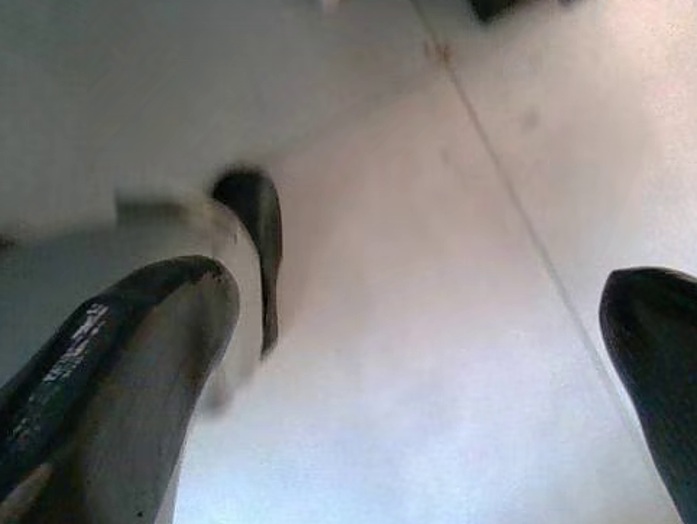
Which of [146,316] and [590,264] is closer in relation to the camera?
[146,316]

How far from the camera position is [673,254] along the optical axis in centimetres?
63.6

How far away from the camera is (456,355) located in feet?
2.07

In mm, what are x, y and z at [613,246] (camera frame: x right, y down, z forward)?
(294, -17, 634)

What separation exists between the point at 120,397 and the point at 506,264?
59.0 centimetres

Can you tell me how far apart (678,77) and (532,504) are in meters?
0.49

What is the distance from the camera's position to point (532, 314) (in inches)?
24.76

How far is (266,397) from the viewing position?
622 mm

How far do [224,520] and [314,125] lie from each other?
0.43 metres

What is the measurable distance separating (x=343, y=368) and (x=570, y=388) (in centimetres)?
25.0

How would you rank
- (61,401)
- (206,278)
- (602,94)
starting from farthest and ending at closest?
1. (602,94)
2. (206,278)
3. (61,401)

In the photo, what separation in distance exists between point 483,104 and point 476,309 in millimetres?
218

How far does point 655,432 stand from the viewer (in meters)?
0.09

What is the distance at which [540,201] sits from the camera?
625mm

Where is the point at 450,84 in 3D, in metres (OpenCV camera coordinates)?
(0.107, -0.187, 0.599)

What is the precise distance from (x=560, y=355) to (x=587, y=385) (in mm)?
47

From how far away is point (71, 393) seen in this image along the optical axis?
0.209 feet

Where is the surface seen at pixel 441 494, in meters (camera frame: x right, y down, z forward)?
(0.103, 0.255, 0.652)

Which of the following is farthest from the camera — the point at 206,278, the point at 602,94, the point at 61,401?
the point at 602,94

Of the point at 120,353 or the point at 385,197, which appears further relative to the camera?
the point at 385,197

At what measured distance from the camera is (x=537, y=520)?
0.66 meters

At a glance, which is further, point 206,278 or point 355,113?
point 355,113

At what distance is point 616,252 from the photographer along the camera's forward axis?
63.4cm
